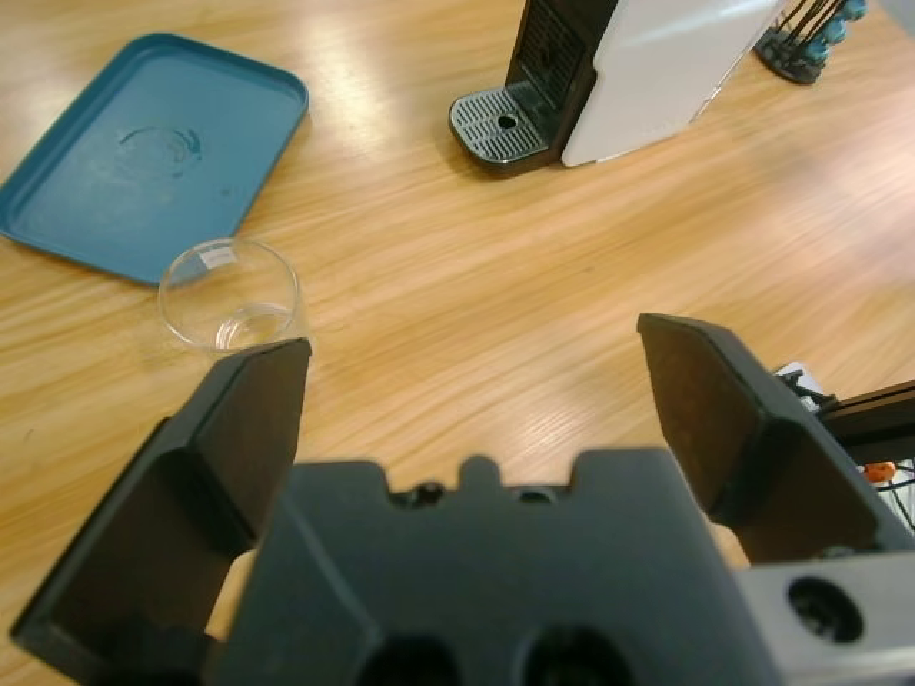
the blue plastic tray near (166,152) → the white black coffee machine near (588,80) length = 35.3cm
